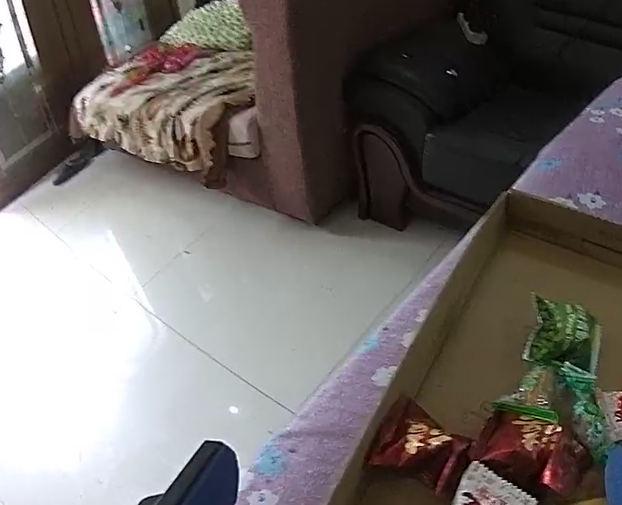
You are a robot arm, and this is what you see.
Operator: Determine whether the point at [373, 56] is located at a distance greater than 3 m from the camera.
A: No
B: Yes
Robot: A: No
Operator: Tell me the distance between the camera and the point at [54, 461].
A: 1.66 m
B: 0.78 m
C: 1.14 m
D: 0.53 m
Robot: C: 1.14 m
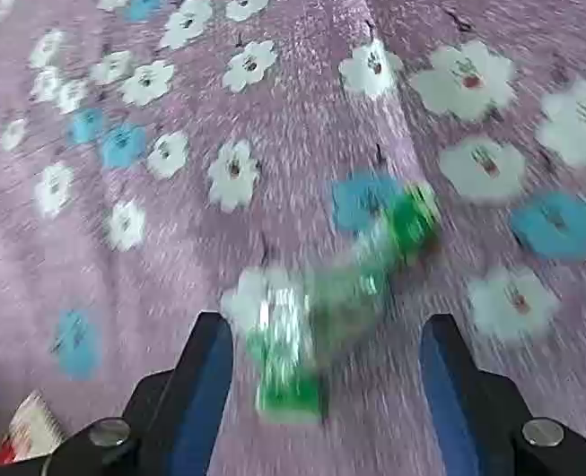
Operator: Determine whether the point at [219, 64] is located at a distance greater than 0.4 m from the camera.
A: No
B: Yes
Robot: A: No
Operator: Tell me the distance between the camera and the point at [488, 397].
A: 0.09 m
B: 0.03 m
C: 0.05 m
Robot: A: 0.09 m
